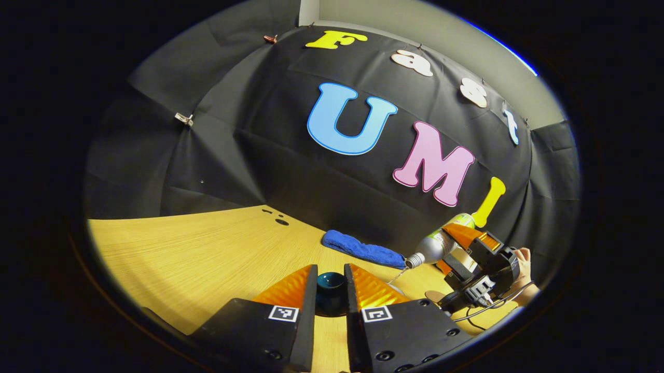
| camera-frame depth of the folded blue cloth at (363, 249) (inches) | 22.3 |
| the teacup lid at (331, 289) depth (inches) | 4.1 |
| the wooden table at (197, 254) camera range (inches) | 7.3 |
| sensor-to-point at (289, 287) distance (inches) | 3.7 |
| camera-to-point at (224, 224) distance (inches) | 13.6 |
